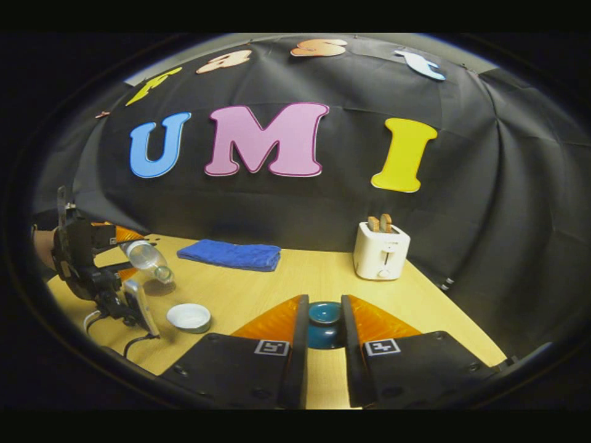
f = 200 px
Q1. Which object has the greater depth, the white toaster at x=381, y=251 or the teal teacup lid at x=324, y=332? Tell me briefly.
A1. My answer is the white toaster.

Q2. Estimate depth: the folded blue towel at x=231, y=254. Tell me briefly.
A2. Its depth is about 25.5 inches.

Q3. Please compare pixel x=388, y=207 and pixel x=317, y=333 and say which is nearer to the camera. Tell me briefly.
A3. Pixel x=317, y=333 is closer to the camera.

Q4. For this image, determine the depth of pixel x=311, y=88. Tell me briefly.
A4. Around 19.0 inches.

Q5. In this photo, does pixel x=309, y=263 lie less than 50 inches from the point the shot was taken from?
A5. Yes.

